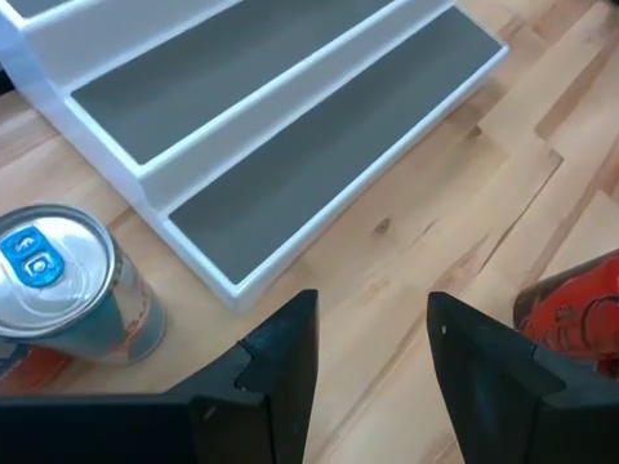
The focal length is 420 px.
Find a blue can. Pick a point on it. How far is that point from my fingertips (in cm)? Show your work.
Where the fingertips would meet: pixel (375, 309), depth ≈ 11.0 cm
Blue can: pixel (53, 290), depth ≈ 15.1 cm
Forward = object depth − fingertip depth = 15.1 − 11.0 = 4.1 cm
Right of the fingertips ≈ -11.3 cm
Down from the fingertips ≈ 0.1 cm
Distance = √(forward² + right² + down²) = √(4.1² + (-11.3)² + 0.1²) = 12.0 cm
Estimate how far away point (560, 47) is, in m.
0.477
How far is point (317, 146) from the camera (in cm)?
31.1
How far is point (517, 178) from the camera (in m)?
0.391
